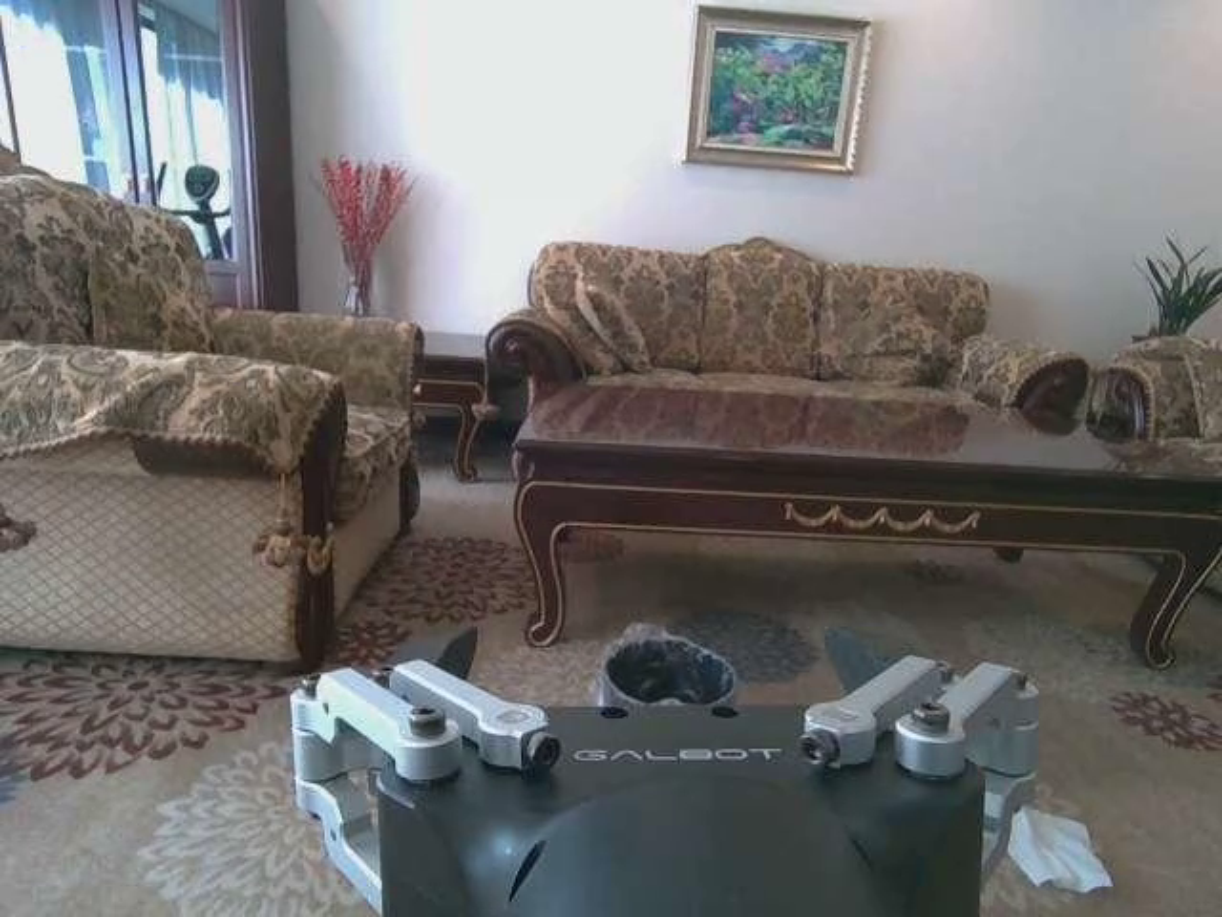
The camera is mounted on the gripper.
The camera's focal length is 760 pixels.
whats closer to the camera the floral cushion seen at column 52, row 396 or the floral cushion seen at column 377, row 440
The floral cushion seen at column 52, row 396.
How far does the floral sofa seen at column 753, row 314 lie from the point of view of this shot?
Around 333.7 cm.
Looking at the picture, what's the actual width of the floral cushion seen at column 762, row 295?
Around 50.5 cm.
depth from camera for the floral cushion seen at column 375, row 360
Around 219.7 cm.
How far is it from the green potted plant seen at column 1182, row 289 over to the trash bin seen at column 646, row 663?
Around 353.3 cm.
